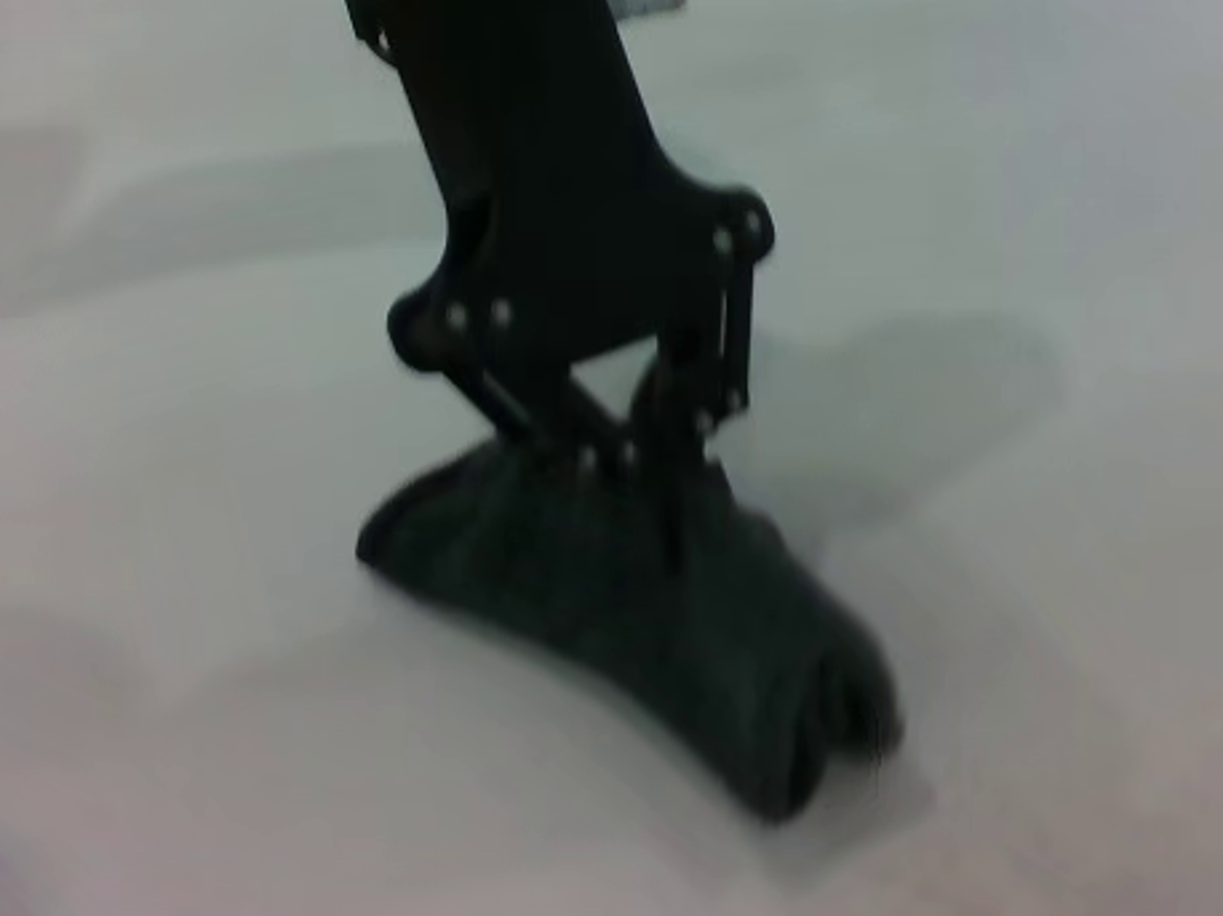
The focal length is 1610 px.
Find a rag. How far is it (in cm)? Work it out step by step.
Position in the image: (647, 615)
Endpoints: (454, 461), (897, 741)
Size in the image = √((897 - 454)² + (741 - 461)²) = 524 px
True size ≈ 12.4 cm
Distance from the camera = focal length × true size / size in the image = 1610 × 12.4 / 524 = 38.1 cm
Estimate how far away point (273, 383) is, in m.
0.465
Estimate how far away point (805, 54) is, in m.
0.606
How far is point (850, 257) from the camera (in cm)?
50.8
